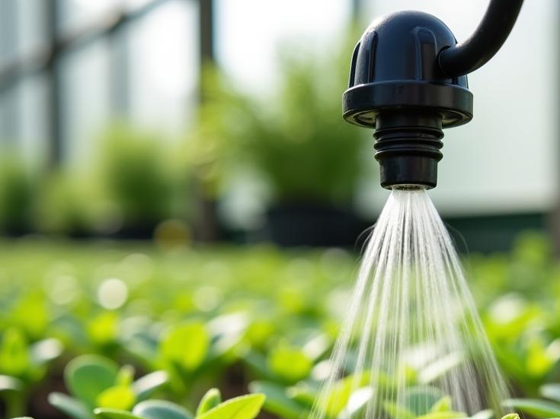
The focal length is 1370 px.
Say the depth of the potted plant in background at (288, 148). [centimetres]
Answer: Around 329.8 cm
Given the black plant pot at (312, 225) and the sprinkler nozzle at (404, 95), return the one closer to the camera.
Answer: The sprinkler nozzle
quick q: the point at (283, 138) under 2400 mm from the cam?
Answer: No
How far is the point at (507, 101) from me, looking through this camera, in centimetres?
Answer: Around 260.4 cm
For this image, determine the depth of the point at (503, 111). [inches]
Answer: Around 103.5 in
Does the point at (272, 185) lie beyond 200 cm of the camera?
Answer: Yes
